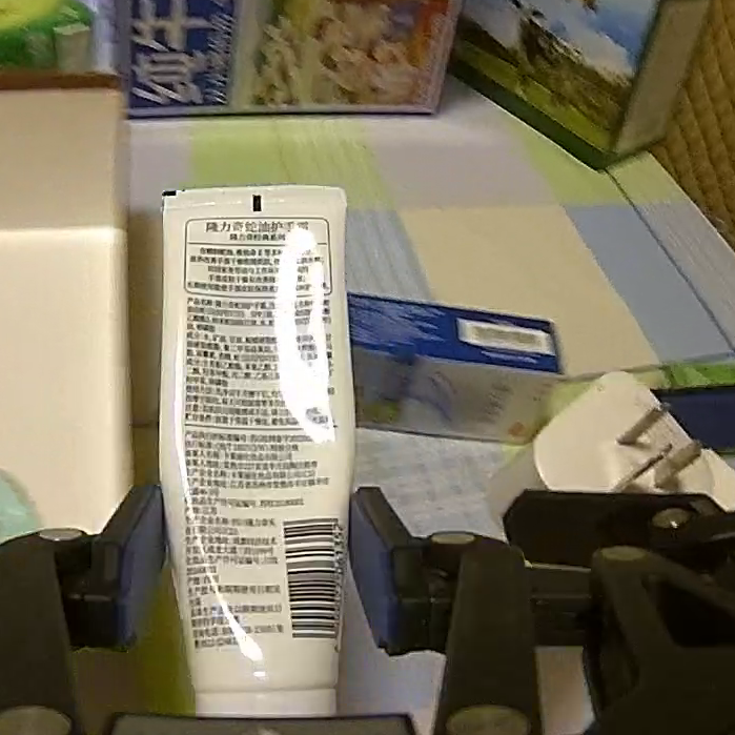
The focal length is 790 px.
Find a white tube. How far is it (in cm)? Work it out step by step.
Position in the image: (259, 405)
Edge pixels: (160, 451), (352, 451)
Apparent size = 352 - 160 = 192 px
True size ≈ 3.5 cm
Distance from the camera = focal length · true size / apparent size = 790 · 3.5 / 192 = 14.4 cm
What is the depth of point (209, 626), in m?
0.133
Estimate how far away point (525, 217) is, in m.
0.586
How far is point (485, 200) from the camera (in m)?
0.596
